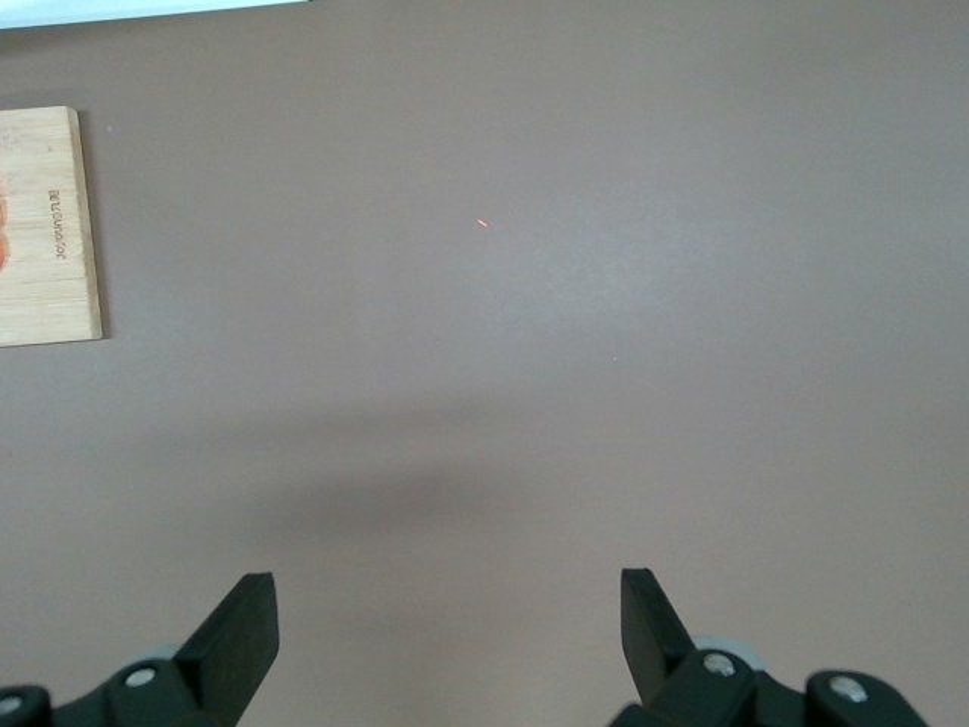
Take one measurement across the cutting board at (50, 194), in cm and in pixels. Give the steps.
True size ≈ 23.8 cm
Edge pixels: (50, 108), (50, 341)
Apparent size = 341 − 108 = 233 px
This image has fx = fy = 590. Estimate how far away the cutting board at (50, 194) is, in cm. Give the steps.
Distance from the camera = focal length × true size ÷ apparent size = 590 × 23.8 ÷ 233 = 60.3 cm
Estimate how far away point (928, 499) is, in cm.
60.7
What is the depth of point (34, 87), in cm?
60.6
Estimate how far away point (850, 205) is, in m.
0.592
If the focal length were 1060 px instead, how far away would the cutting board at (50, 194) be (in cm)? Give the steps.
Distance from the camera = focal length × true size ÷ apparent size = 1060 × 23.8 ÷ 233 = 108.3 cm
